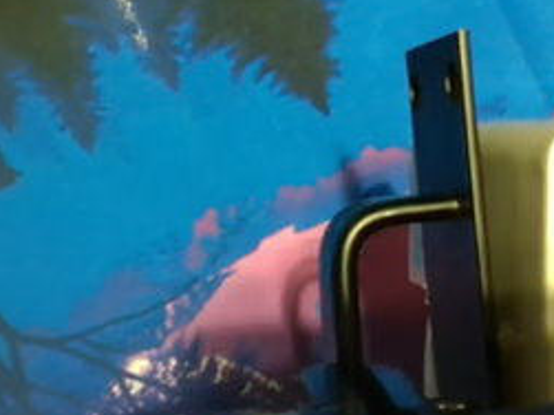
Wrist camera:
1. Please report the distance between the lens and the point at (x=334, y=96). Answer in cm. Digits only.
37.9
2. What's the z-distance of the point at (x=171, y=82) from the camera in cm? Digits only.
37.1
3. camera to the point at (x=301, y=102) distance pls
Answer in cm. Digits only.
37.8
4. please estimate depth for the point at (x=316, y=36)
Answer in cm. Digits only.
37.7
